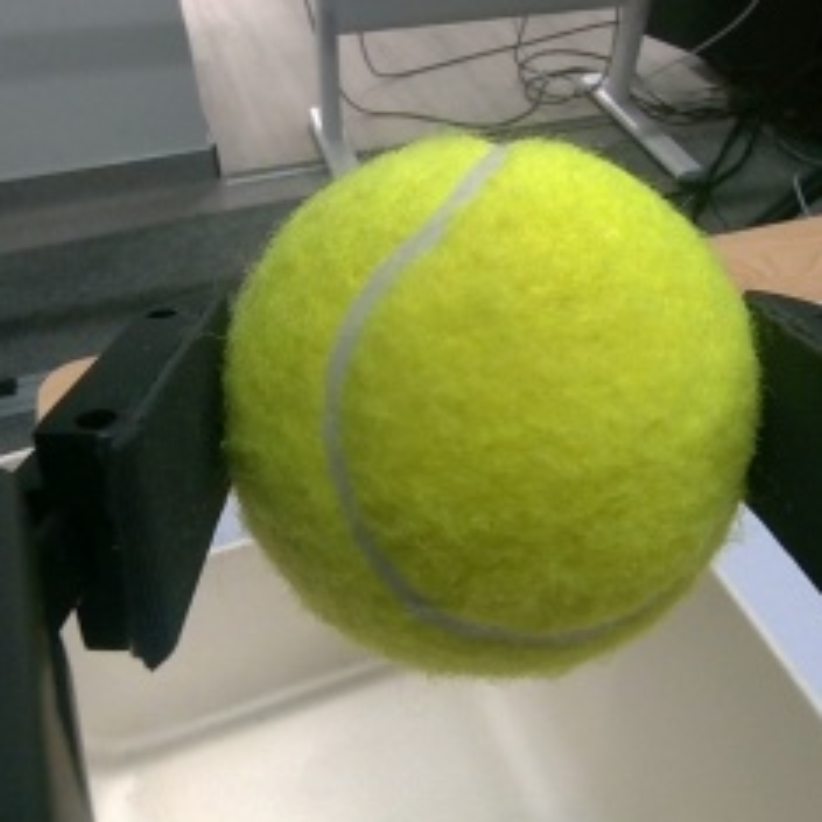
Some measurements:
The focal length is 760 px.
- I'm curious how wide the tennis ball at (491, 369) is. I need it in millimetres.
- 69 millimeters
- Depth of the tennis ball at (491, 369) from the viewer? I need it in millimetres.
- 84 millimeters
